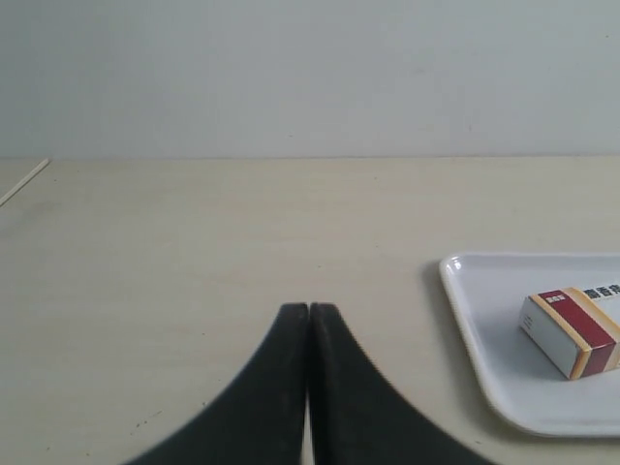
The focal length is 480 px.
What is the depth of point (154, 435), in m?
0.307
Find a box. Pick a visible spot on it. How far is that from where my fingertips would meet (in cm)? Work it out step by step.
Where the fingertips would meet: pixel (314, 338), depth ~ 12.0 cm
Box: pixel (573, 333), depth ~ 32.5 cm
Ahead = object depth - fingertip depth = 32.5 - 12.0 = 20.5 cm
Right of the fingertips ~ 17.7 cm
Down from the fingertips ~ 5.1 cm
Straight-line distance = sqrt(ahead**2 + right**2 + down**2) = sqrt(20.5**2 + 17.7**2 + 5.1**2) = 27.6 cm
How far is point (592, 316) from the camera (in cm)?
33.8
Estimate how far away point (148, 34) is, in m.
0.589
